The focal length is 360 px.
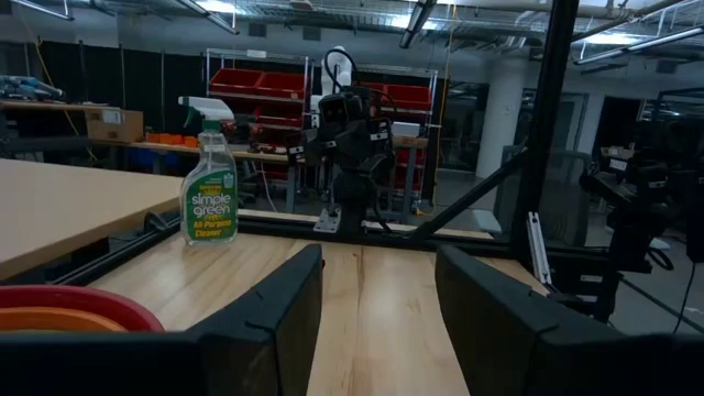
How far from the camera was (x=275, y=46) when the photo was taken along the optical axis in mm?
4920

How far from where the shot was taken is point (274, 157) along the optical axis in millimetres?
2766

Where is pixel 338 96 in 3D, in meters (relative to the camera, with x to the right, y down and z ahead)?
(-0.027, -0.177, 0.598)

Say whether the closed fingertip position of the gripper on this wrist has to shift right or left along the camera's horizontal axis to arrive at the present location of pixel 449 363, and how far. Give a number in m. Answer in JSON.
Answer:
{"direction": "right", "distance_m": 0.100}

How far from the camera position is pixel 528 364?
0.06 metres

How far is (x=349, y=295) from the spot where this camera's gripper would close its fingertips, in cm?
45.9

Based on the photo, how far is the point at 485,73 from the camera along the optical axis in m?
4.94

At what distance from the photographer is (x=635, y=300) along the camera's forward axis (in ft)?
8.45

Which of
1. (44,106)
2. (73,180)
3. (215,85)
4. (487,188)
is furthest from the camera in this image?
(215,85)

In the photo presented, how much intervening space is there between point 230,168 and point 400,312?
414 mm

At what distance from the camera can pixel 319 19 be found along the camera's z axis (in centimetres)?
484.0

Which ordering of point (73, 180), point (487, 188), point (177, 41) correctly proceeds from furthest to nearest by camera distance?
point (177, 41)
point (73, 180)
point (487, 188)

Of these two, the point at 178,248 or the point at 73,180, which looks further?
the point at 73,180

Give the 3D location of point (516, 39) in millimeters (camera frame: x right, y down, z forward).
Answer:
(2210, -2226, 4826)

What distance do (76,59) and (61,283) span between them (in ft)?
14.59

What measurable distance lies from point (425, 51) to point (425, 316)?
5.08 metres

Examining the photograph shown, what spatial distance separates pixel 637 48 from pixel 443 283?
614.8 centimetres

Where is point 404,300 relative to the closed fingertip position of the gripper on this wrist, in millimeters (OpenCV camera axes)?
(66, 132, 436)

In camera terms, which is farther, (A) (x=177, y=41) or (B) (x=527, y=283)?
(A) (x=177, y=41)

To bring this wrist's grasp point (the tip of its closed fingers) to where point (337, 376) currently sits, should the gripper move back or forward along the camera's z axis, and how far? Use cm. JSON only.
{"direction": "forward", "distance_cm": 26.3}

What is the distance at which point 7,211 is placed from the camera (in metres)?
0.65

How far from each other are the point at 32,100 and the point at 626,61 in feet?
22.79

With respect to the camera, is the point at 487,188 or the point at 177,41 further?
the point at 177,41

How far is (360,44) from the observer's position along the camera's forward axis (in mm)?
4945

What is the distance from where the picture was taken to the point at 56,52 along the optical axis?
3.74 meters

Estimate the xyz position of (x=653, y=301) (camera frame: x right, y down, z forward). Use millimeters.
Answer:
(2116, 706, 2490)

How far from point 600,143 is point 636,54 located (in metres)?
1.28
